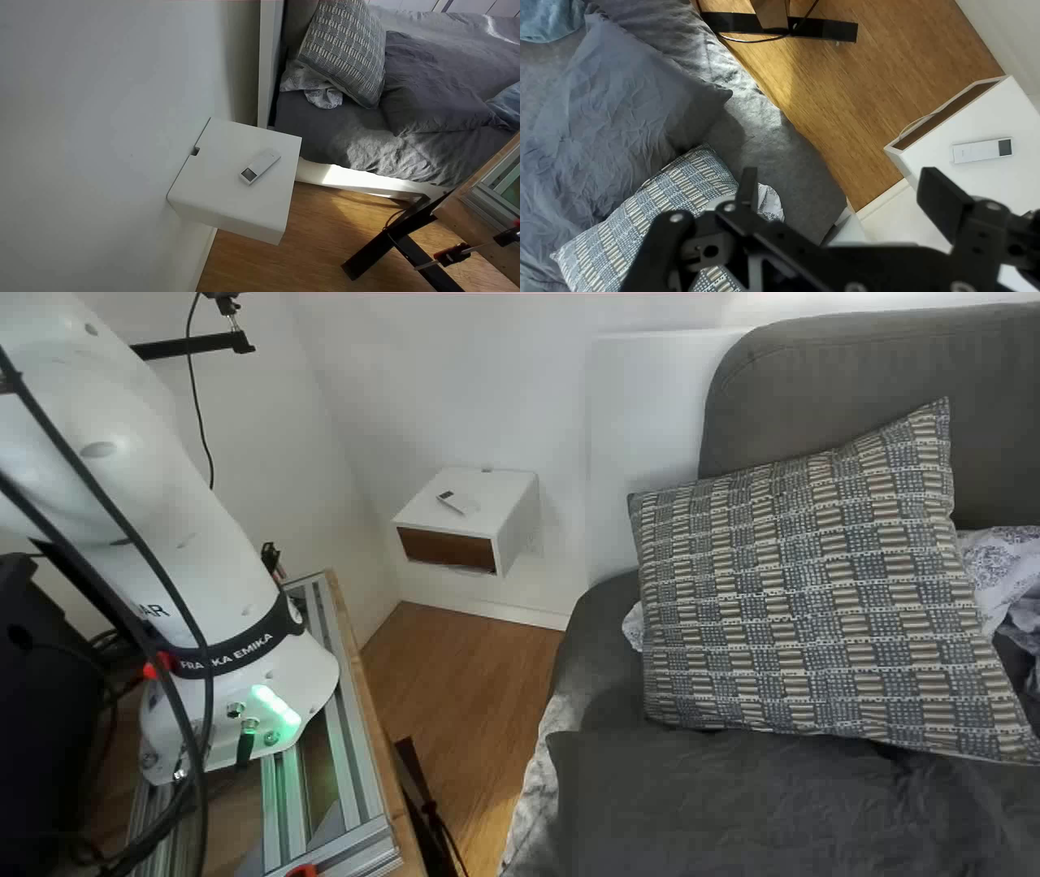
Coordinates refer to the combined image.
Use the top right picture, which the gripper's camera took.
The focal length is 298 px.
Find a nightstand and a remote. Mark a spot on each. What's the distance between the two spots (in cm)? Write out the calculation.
Nightstand: pixel (1028, 122), depth ≈ 66.2 cm
Remote: pixel (979, 151), depth ≈ 66.3 cm
Difference across the image ≈ 12.7 cm
Depth difference = 66.3 - 66.2 = 0.1 cm
Total distance = sqrt(difference across the image^2 + depth difference^2) = sqrt(12.7^2 + 0.1^2) = 12.7 cm
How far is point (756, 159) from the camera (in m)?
0.870
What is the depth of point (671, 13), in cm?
88.7
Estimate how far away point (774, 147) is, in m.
0.906
